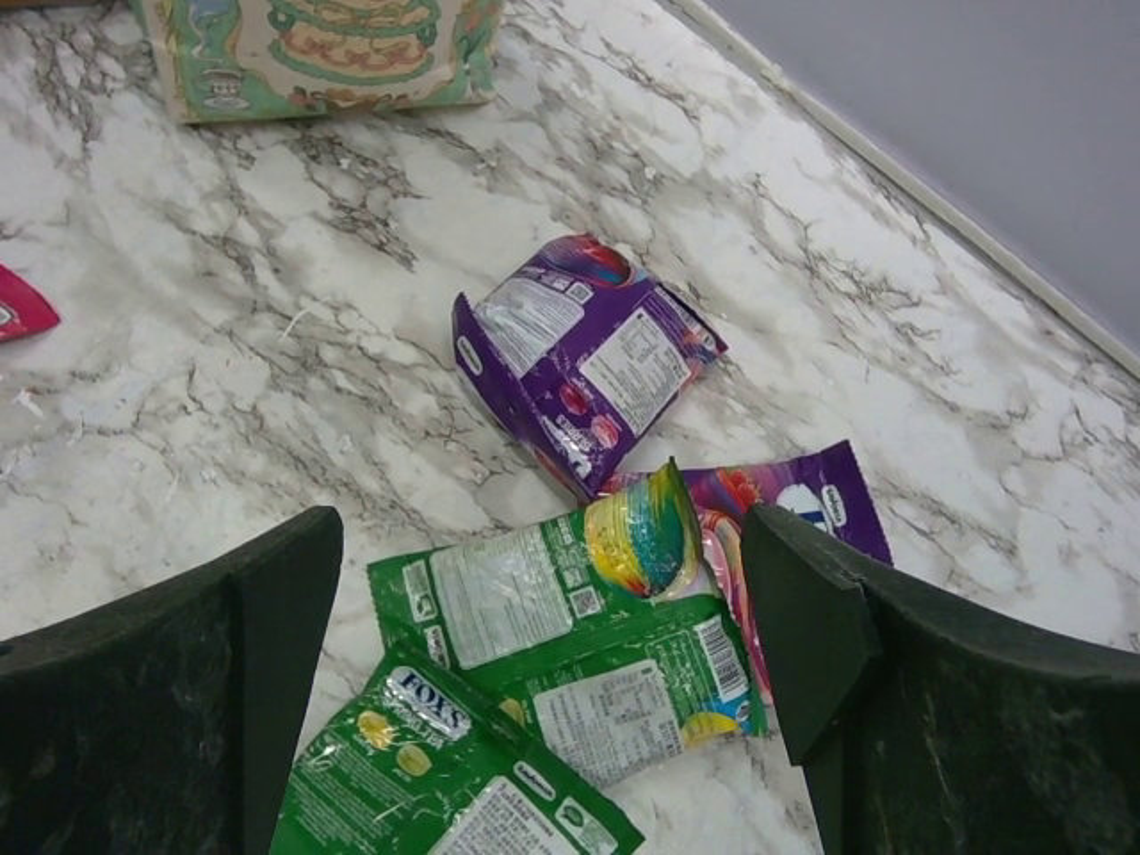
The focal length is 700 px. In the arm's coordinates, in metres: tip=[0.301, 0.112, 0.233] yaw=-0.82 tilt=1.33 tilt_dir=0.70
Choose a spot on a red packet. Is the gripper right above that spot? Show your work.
Red packet: at (25, 312)
Where the gripper would land: (472, 650)
Error right in the picture ≈ -0.240 m
Error up in the picture ≈ 0.166 m
Picture right, in the arm's axes = (cos(yaw), sin(yaw)) = (cos(-0.82), sin(-0.82)) = (0.682, -0.731)
Picture up, in the arm's axes = (-sin(yaw), cos(yaw)) = (0.731, 0.682)
Move = error right × picture right + error up × picture up = -0.240 × (0.682, -0.731) + 0.166 × (0.731, 0.682) = (-0.042, 0.289) m
Target = tip + move = (0.301, 0.112) + (-0.042, 0.289) = (0.259, 0.401) m
Distance to move = √((-0.042)² + 0.289²) = 0.292 m
Lined up (within 0.02 m)? 0.292 ≥ 0.02, so no
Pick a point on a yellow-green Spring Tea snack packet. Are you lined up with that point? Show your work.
Yellow-green Spring Tea snack packet: at (588, 618)
Where the gripper would land: (472, 650)
Error right in the picture ≈ 0.051 m
Error up in the picture ≈ 0.012 m
Picture right, in the arm's axes = (cos(yaw), sin(yaw)) = (cos(-0.82), sin(-0.82)) = (0.682, -0.731)
Picture up, in the arm's axes = (-sin(yaw), cos(yaw)) = (0.731, 0.682)
Move = error right × picture right + error up × picture up = 0.051 × (0.682, -0.731) + 0.012 × (0.731, 0.682) = (0.044, -0.029) m
Target = tip + move = (0.301, 0.112) + (0.044, -0.029) = (0.345, 0.083) m
Distance to move = √(0.044² + (-0.029)²) = 0.053 m
Lined up (within 0.02 m)? 0.053 ≥ 0.02, so no
